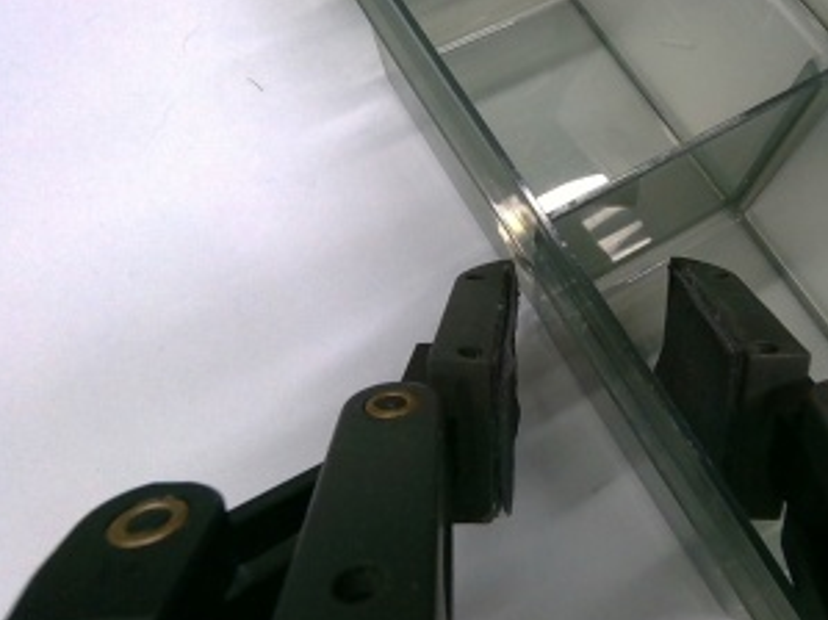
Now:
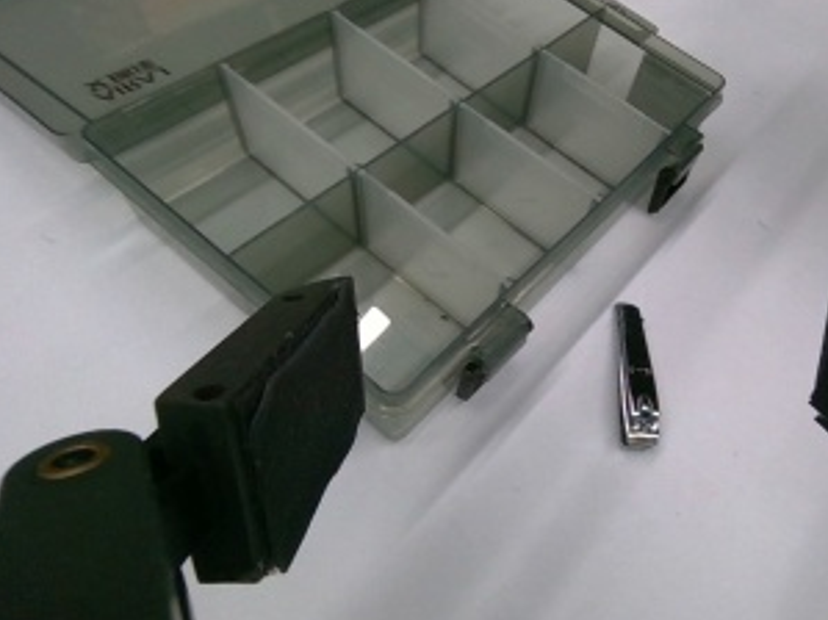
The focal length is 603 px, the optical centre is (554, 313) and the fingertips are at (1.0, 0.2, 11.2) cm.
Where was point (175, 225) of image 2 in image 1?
[441, 98]
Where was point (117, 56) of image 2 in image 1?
out of view
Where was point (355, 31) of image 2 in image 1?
out of view
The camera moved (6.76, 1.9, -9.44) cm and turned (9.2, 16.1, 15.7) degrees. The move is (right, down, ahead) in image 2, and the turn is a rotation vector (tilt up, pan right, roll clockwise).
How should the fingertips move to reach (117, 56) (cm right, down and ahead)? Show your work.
Match in image 1: out of view, so can't triangulate
Estimated depth ≈ 22.7 cm
Right of the camera ≈ -16.6 cm
Down from the camera ≈ -9.8 cm
Offset = (right, down, depth) − fingertips = (-16.6, -9.8, 22.7) − (1.0, 0.2, 11.2) = (-17.6, -10.0, 11.5) cm
Would closing now pinch that exact spot? no
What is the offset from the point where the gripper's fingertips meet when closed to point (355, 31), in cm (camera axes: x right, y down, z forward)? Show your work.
Match in image 1: out of view, so can't triangulate
Estimated depth ≈ 22.1 cm
Right of the camera = (x − centre x) × depth ÷ focal length = (355 − 554) × 22.1 ÷ 603 = -7.3 cm
Down from the camera = (y − centre y) × depth ÷ focal length = (31 − 313) × 22.1 ÷ 603 = -10.3 cm
Offset = (right, down, depth) − fingertips = (-7.3, -10.3, 22.1) − (1.0, 0.2, 11.2) = (-8.3, -10.5, 10.9) cm
Would closing now pinch that exact spot? no
